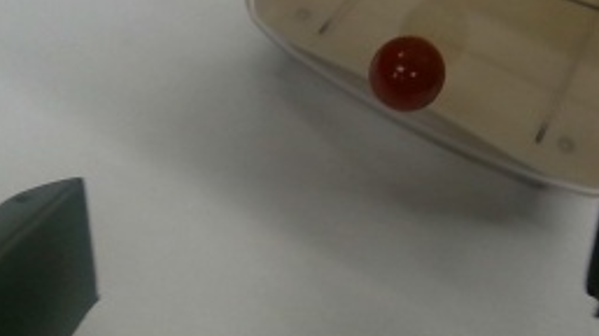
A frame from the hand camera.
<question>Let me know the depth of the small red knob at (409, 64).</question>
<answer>The small red knob at (409, 64) sits about 11.4 centimetres away.</answer>
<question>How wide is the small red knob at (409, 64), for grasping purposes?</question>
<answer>Just about 1.7 centimetres.</answer>
